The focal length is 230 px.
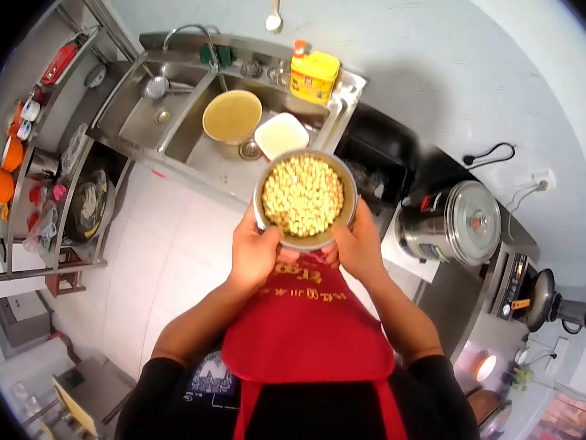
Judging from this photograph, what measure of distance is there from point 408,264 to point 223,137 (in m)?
1.197

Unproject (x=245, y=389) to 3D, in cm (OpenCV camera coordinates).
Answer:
(-4.8, 16.1, 16.7)

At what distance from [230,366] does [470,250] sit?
37.60 inches

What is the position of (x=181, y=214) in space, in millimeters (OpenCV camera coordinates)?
(-781, -49, 1442)

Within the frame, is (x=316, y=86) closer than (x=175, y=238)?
Yes

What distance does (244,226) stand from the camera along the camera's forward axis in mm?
329

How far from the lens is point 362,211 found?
332mm

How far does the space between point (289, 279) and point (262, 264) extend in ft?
0.328

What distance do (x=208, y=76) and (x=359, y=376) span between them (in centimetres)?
102.6

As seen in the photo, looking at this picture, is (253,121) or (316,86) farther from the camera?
(253,121)

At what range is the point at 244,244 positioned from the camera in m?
0.314

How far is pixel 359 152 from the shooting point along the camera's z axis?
47.07 inches

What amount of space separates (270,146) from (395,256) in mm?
950

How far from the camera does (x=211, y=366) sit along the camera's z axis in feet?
0.667

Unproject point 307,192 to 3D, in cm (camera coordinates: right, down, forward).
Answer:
(2.4, -4.5, 37.5)

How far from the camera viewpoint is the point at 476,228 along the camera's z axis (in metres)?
0.709

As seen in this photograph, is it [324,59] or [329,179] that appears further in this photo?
[324,59]

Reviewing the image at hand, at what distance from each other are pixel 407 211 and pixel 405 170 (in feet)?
0.854

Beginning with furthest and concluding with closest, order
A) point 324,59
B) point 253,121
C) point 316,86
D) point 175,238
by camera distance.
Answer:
point 175,238
point 253,121
point 316,86
point 324,59

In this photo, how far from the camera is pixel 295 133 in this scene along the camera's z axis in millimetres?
865

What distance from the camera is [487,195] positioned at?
737 millimetres

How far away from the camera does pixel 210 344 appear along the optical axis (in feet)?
0.921

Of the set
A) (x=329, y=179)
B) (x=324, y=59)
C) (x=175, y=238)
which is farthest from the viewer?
(x=175, y=238)
